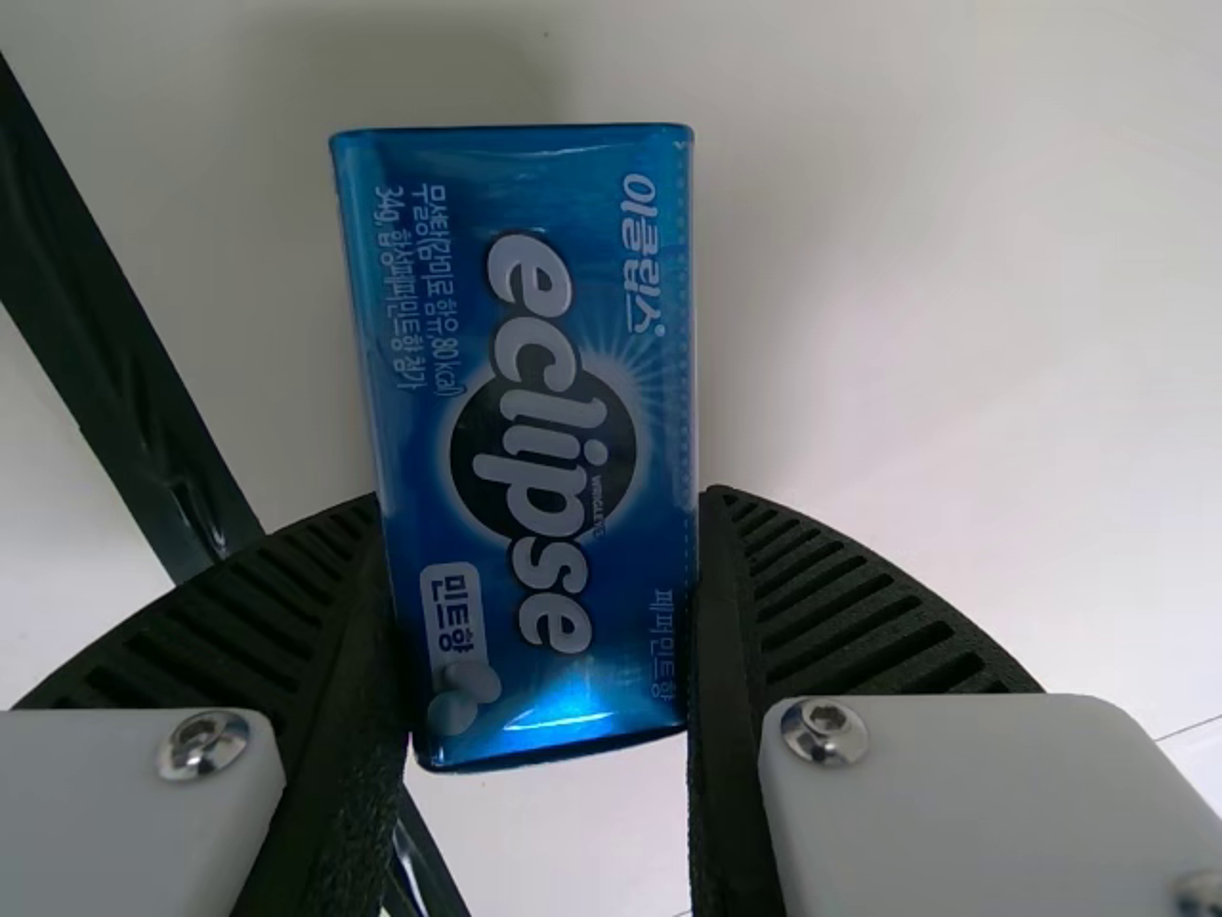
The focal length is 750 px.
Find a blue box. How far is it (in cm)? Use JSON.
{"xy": [520, 258], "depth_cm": 7.8}
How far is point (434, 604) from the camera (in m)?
0.09
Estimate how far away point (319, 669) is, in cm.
7.7
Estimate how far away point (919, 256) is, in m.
0.13
